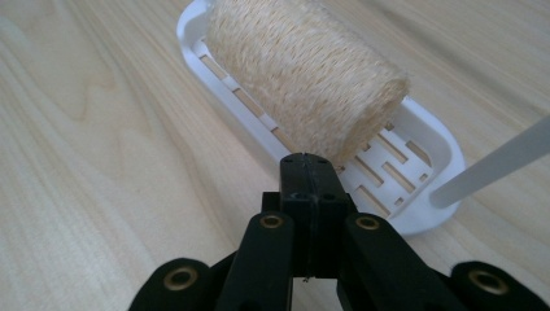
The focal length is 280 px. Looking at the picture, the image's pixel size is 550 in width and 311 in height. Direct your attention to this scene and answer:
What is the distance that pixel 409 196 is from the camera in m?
0.125

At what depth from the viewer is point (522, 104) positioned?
0.150 meters

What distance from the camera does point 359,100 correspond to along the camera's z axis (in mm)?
97

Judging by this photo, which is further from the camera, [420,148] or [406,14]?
[406,14]

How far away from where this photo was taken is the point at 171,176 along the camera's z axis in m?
0.130

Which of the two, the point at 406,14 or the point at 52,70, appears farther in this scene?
the point at 406,14

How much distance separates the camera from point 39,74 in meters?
0.155

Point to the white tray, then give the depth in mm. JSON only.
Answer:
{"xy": [426, 139], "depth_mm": 131}

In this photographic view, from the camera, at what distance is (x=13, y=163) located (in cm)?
13.2

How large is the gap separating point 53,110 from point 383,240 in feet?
0.546

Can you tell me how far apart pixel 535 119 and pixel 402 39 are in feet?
0.268

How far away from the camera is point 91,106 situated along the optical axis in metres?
0.146

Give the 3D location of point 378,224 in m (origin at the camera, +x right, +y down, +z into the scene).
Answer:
(0.025, 0.017, 0.069)

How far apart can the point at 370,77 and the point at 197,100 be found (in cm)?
9.0

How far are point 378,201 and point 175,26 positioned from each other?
0.506 feet

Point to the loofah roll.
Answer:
(305,71)

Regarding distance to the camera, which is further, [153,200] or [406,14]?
[406,14]

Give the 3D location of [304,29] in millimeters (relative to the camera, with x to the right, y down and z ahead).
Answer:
(11, -46, 103)

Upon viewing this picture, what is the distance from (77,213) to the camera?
12.2cm
